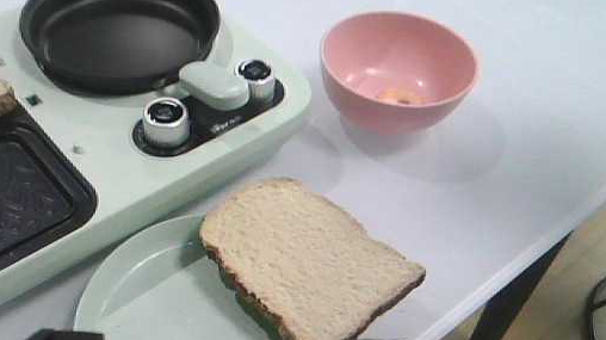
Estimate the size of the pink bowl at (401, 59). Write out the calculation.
Actual size ≈ 13.3 cm
Opposite edges: (322, 72), (476, 72)
Size in the image = 476 − 322 = 154 px
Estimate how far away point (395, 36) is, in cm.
55.6
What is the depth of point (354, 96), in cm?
47.6
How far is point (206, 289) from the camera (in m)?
0.423
